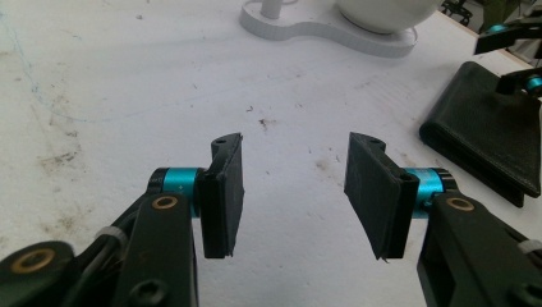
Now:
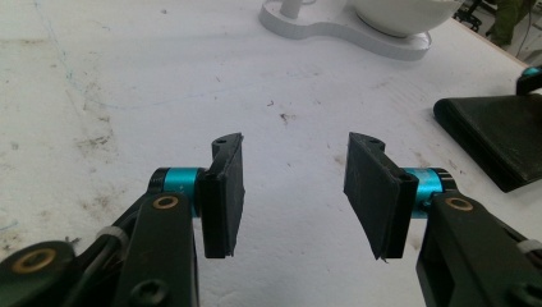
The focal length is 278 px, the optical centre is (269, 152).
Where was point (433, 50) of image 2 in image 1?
[419, 46]
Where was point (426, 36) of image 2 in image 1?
[412, 32]
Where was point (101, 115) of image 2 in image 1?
[68, 130]
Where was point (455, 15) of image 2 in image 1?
[445, 8]
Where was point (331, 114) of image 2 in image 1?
[313, 117]
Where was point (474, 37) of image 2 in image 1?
[462, 31]
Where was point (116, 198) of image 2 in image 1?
[82, 219]
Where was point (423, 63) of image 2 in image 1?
[409, 59]
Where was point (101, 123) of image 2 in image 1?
[68, 138]
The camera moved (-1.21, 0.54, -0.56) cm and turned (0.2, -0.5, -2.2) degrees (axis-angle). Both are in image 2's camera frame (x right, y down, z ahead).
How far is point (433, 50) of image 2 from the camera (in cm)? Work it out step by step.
In image 1: (419, 46)
Lens distortion: small
Without the rotation = (419, 46) rotated by (-0.2, 0.5, 2.2) degrees = (426, 53)
Disparity in x = 426 - 433 = -7 px, too small to triangulate
Estimated depth: about 39.4 cm
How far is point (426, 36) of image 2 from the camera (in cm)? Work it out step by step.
In image 1: (412, 32)
Lens distortion: small
Without the rotation = (412, 32) rotated by (-0.2, 0.5, 2.2) degrees = (419, 38)
Disparity in x = 419 - 426 = -7 px, too small to triangulate
Estimated depth: about 37.4 cm
